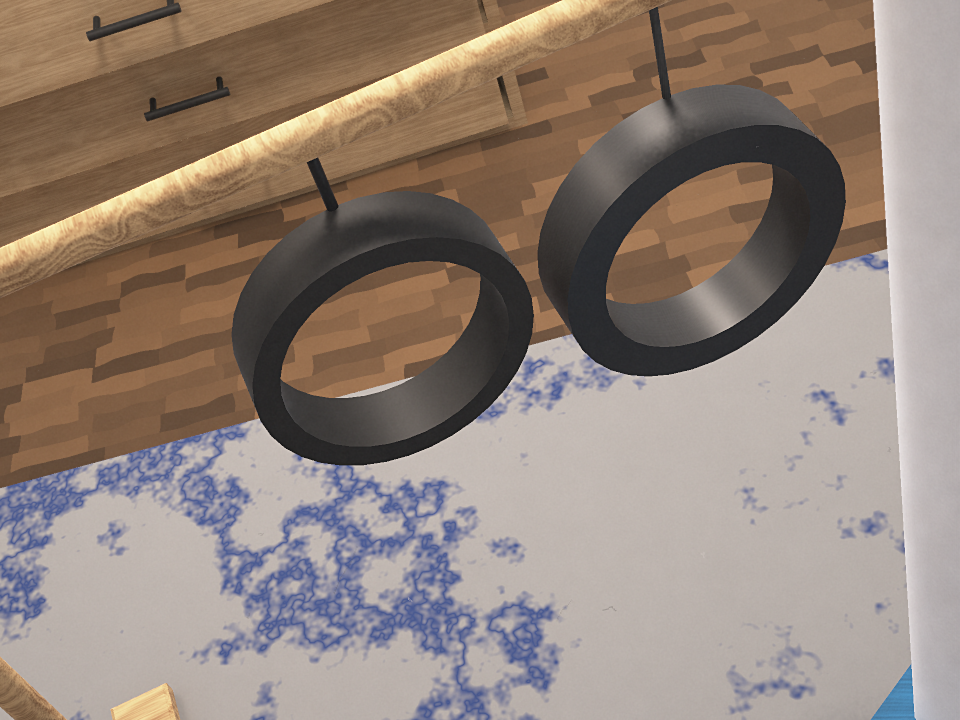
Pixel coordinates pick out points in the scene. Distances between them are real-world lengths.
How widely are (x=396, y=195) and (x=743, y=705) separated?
31.8 cm

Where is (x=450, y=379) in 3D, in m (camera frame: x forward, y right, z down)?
(0.456, -0.010, 0.007)

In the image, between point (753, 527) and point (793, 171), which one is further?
point (753, 527)

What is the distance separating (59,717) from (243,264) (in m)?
1.315

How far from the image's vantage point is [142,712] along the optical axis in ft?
2.149

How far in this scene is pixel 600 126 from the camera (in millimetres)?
1810

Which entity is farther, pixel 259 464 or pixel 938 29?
pixel 259 464

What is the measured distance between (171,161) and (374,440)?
1398 mm

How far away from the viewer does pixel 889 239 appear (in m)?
0.239

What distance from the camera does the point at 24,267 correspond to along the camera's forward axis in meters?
0.368

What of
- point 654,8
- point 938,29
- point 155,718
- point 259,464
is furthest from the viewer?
point 259,464

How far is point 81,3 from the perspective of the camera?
147.6 cm

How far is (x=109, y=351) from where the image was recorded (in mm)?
1746

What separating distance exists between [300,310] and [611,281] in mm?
1256

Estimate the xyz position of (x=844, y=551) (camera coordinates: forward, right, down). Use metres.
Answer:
(0.639, 0.174, 0.091)

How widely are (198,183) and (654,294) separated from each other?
49.54 inches

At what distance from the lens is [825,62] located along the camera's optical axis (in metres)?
1.790

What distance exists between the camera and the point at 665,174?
0.409 metres

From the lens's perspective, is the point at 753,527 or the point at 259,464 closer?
the point at 753,527

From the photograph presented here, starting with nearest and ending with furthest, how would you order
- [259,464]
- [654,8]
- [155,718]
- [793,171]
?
[654,8], [793,171], [155,718], [259,464]

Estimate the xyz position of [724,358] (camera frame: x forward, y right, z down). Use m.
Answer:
(0.728, 0.133, -0.001)

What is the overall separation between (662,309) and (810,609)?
21.5cm

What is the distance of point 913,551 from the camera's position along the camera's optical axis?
0.304m
